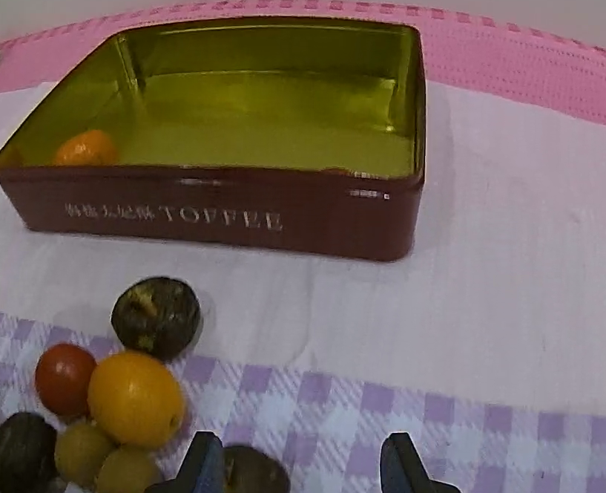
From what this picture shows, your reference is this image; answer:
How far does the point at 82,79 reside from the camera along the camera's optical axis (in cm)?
29.5

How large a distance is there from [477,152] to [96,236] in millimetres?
234

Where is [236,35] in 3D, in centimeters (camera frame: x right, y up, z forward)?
(-4.9, 16.2, 32.0)

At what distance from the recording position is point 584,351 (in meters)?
0.181

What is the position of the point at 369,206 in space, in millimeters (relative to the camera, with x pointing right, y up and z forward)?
(28, 17, 193)

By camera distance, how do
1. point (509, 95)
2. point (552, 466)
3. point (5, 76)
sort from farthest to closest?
point (5, 76) → point (509, 95) → point (552, 466)

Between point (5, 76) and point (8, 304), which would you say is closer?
point (8, 304)

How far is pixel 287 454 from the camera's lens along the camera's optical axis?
16.0cm

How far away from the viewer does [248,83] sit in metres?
0.337

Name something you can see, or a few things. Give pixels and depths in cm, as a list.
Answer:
- red tomato (64, 381): 16.0 cm
- bigger orange fruit (135, 397): 14.9 cm
- dark brown fruit (157, 318): 17.9 cm

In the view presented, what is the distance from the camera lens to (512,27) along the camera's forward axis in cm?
39.5

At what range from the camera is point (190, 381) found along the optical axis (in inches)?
7.20

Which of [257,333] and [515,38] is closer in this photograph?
[257,333]

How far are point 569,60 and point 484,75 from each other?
4.50 inches

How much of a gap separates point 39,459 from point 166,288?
88 mm

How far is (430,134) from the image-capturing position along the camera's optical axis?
28.5cm

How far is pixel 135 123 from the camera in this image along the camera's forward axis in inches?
12.35

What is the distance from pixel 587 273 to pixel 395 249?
0.108 metres
